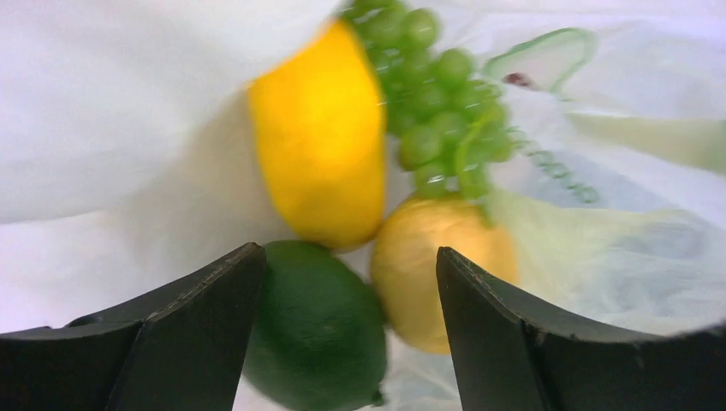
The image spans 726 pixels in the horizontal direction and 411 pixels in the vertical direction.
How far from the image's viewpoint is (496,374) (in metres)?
0.08

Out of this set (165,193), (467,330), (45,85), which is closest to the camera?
(467,330)

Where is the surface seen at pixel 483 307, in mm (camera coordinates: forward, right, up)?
(92, 30, -24)

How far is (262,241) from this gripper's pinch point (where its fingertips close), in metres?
0.07

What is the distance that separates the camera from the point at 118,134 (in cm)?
15.4

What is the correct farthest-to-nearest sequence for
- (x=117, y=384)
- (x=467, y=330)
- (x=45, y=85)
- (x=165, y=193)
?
1. (x=165, y=193)
2. (x=45, y=85)
3. (x=467, y=330)
4. (x=117, y=384)

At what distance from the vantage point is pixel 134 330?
0.07 meters

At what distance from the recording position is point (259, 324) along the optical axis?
0.14 m

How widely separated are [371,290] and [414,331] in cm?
2.6

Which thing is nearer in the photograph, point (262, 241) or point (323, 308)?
point (323, 308)

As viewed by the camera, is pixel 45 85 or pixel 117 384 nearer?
pixel 117 384

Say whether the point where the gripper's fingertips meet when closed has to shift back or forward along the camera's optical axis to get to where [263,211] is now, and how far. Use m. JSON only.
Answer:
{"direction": "forward", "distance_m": 0.047}

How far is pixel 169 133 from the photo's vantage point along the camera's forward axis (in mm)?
165

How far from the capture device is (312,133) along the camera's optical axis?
0.476 ft

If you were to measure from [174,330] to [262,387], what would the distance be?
0.255 feet

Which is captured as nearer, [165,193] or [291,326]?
[291,326]

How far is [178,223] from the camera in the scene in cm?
17.5

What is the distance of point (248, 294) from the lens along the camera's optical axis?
0.13m

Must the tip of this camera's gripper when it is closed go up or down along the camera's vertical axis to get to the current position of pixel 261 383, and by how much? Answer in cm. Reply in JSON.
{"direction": "down", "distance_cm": 5.1}

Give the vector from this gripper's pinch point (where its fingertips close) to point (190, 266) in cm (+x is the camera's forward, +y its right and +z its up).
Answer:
(3.3, -7.9, -1.1)

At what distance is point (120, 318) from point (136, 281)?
0.11 meters

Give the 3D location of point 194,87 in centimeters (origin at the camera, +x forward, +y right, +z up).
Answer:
(16.7, -7.5, 5.6)

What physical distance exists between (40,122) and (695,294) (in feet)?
1.19

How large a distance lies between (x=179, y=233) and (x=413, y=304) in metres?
0.11

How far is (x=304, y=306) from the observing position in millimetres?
141

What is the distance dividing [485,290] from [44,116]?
16.9cm

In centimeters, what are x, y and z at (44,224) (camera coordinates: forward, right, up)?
(14.7, -12.7, -0.6)
